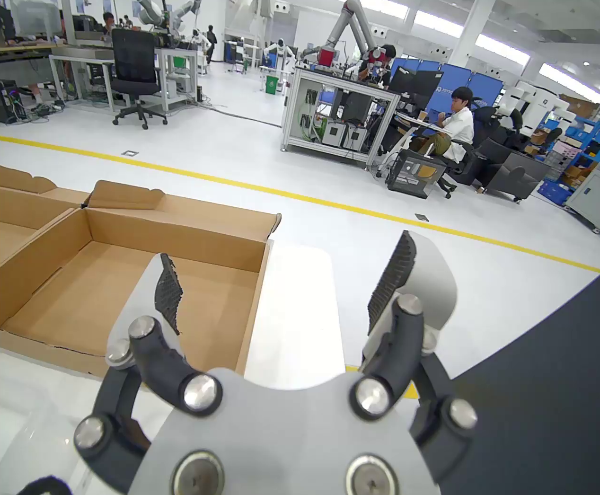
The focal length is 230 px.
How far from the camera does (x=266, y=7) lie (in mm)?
4546

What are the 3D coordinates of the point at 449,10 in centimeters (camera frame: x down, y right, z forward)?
(-525.7, 335.9, 447.6)

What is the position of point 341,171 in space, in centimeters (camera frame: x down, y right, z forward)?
(-95.8, 49.0, 285.2)

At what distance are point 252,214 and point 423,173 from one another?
2818mm

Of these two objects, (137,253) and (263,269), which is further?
(137,253)

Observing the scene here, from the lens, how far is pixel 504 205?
11.093ft

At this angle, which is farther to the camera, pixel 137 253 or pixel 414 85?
pixel 414 85

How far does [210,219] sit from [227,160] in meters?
2.113

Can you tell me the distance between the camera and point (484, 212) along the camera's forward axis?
9.665ft

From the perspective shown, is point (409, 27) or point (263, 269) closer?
point (263, 269)

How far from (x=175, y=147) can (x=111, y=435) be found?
2.914 meters

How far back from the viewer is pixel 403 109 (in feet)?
8.840

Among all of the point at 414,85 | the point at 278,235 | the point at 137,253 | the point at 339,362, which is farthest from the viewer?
the point at 414,85

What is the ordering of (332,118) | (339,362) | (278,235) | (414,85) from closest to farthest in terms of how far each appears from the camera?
(339,362), (278,235), (414,85), (332,118)

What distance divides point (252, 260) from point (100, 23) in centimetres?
544.5

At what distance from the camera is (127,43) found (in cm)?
227.1

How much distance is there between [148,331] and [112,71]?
4.346m

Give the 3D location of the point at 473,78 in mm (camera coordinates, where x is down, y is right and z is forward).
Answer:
(-3262, 3374, 4104)

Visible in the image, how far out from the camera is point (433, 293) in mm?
89

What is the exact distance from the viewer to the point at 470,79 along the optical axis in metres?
4.114

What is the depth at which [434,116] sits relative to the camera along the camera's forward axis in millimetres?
2855

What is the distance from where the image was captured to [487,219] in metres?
2.799

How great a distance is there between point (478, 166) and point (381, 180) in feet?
6.195
